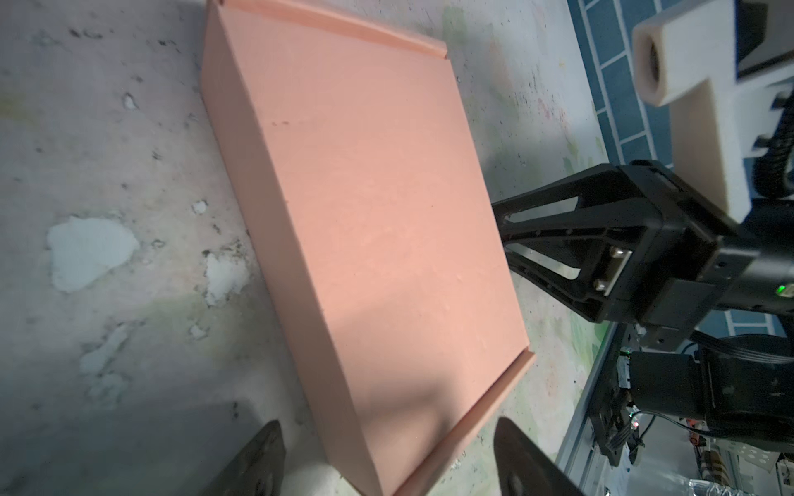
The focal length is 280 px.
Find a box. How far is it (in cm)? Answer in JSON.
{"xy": [332, 98], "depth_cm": 9.4}
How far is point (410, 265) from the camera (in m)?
0.104
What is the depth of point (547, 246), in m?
0.198
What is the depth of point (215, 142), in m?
0.106
